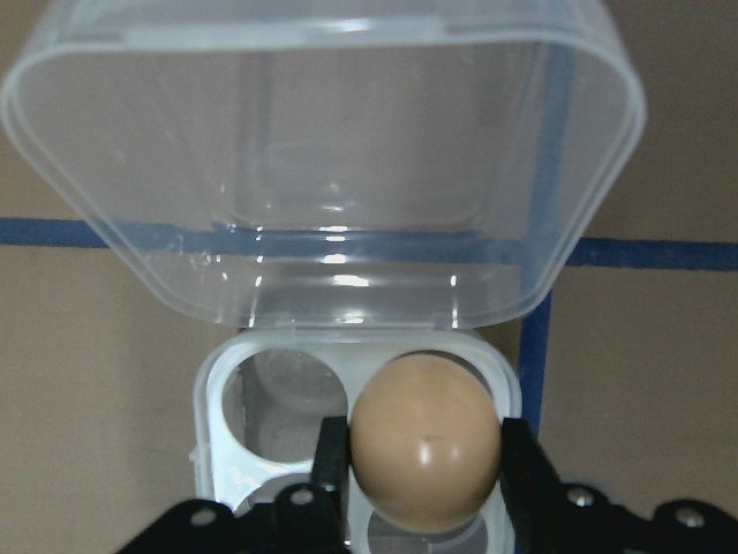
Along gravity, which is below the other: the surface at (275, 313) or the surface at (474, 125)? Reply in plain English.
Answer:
Of the surface at (275, 313) and the surface at (474, 125), the surface at (474, 125) is lower.
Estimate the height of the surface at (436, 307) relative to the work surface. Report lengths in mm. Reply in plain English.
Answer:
The surface at (436, 307) is 15 millimetres above the work surface.
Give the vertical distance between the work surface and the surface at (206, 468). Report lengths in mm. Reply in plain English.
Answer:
Relative to the work surface, the height of the surface at (206, 468) is 33 millimetres.
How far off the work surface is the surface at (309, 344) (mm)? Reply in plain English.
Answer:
The surface at (309, 344) is 31 millimetres above the work surface.
